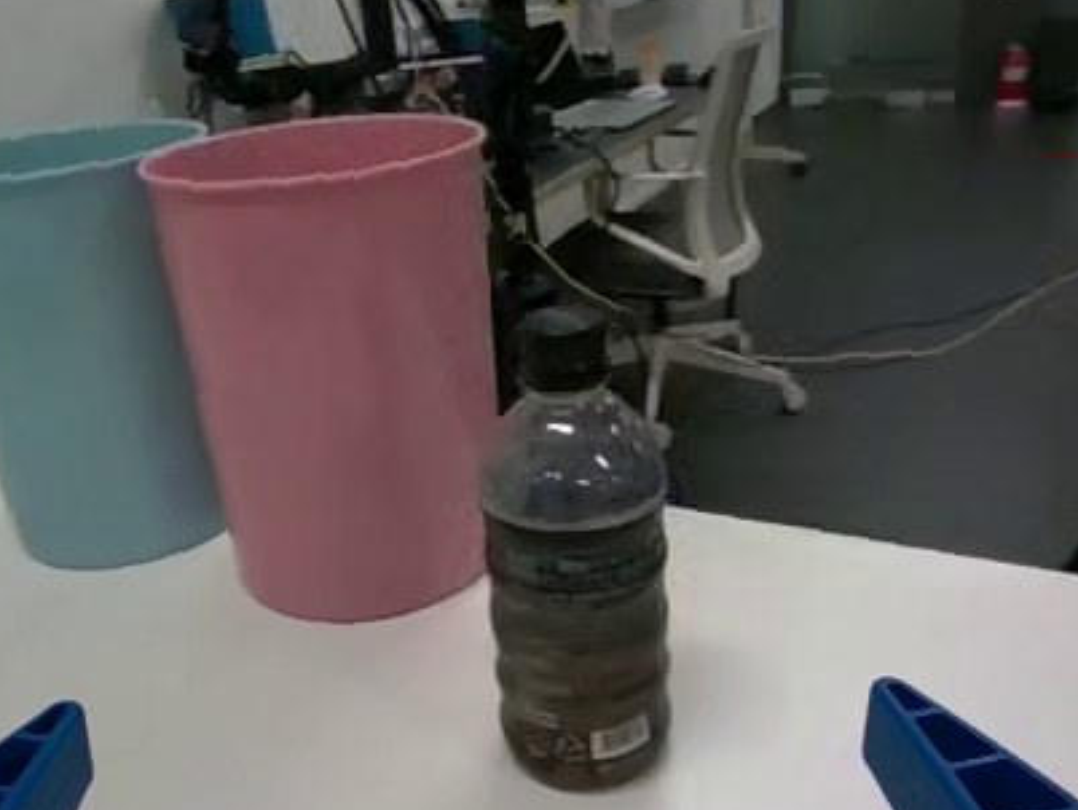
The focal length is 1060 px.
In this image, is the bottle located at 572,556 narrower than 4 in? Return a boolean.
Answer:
true
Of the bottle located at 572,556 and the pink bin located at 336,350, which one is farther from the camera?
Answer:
the pink bin
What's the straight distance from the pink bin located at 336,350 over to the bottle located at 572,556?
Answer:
15.7 cm
